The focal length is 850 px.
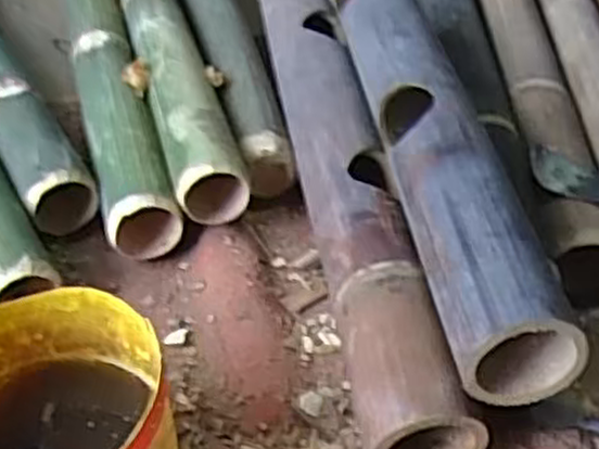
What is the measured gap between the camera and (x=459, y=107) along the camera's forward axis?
0.640 metres

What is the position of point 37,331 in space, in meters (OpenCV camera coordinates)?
(-0.171, 0.070, 0.556)

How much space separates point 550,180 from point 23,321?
0.406 m

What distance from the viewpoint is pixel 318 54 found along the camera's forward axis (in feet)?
2.505

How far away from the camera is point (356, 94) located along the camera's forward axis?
2.420 feet

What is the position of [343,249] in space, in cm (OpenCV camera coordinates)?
(3.1, 1.8, 59.8)

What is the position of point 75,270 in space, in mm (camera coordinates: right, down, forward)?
(-179, 37, 680)

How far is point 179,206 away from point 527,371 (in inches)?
11.75

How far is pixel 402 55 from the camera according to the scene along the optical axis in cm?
68.0

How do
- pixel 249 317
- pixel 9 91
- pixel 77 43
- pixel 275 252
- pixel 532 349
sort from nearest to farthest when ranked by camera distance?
1. pixel 532 349
2. pixel 249 317
3. pixel 275 252
4. pixel 9 91
5. pixel 77 43

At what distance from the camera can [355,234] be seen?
1.971ft

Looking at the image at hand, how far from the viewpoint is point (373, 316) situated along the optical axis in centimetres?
54.6

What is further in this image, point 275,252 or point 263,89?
point 263,89

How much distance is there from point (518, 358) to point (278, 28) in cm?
44.5

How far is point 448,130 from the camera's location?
60.6 cm

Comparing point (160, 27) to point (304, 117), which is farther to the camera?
point (160, 27)

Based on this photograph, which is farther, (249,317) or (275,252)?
(275,252)

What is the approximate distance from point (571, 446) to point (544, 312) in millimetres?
134

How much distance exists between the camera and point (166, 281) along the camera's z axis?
0.675m

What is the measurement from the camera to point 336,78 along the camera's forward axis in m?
0.745

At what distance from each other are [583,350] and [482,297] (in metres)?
0.065

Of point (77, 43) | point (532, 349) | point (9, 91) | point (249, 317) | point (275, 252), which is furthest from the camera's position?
point (77, 43)

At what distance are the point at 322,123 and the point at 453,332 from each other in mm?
255
